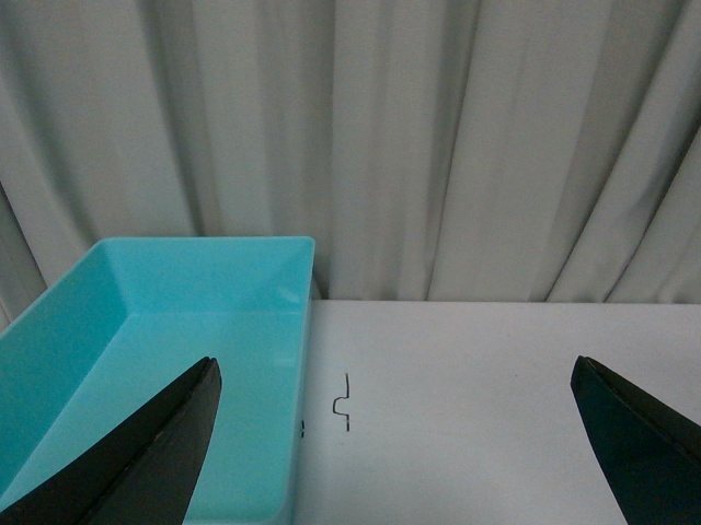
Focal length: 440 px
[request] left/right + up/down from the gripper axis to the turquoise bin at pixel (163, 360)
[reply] Left: 0.207 m, down: 0.248 m.
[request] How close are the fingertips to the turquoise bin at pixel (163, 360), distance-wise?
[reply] Around 0.425 m.
